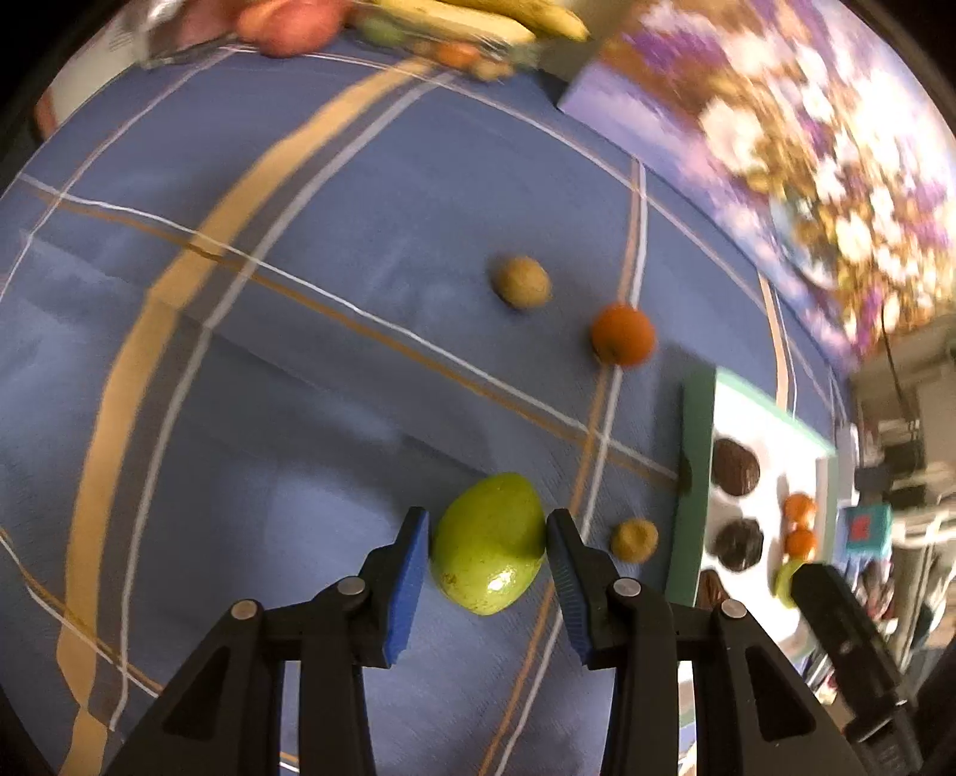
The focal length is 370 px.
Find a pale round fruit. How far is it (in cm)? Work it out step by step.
Location: (519, 281)
Opposite edges: (503, 263), (543, 304)
Size in pixels = sqrt((543 - 503)^2 + (304 - 263)^2) = 57 px
Actual size: about 2.8 cm
Depth = focal length * actual size / size in pixels = 370 * 2.8 / 57 = 18.2 cm
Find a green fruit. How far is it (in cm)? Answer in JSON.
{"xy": [489, 537], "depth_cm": 11.1}
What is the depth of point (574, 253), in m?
0.205
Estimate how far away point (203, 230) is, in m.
0.129
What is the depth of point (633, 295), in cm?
21.6
